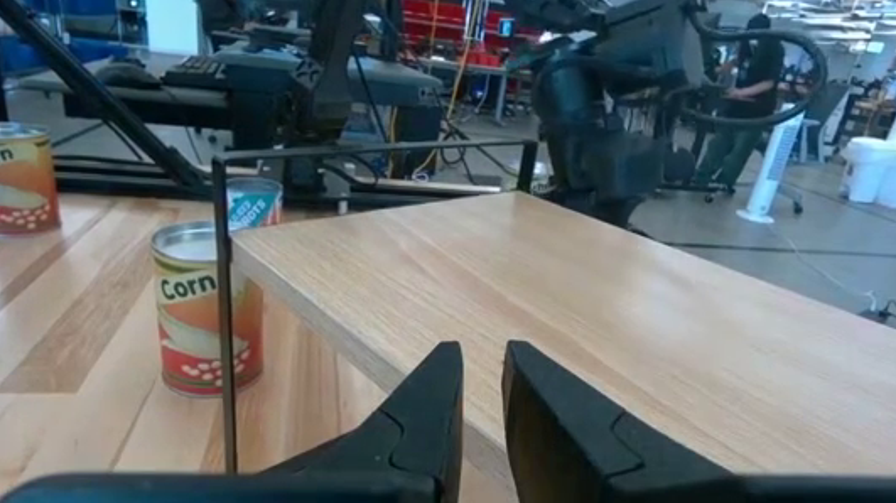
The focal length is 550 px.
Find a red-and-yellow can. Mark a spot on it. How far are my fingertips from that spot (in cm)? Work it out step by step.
Where the fingertips would meet: pixel (483, 368), depth ≈ 10.9 cm
Red-and-yellow can: pixel (10, 159), depth ≈ 52.3 cm
Forward = object depth − fingertip depth = 52.3 − 10.9 = 41.4 cm
Right of the fingertips ≈ -41.5 cm
Down from the fingertips ≈ -13.0 cm
Total distance = √(forward² + right² + down²) = √(41.4² + (-41.5)² + (-13.0)²) = 60.0 cm
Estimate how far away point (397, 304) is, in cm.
18.5
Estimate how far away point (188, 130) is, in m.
1.177
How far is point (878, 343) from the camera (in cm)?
20.7
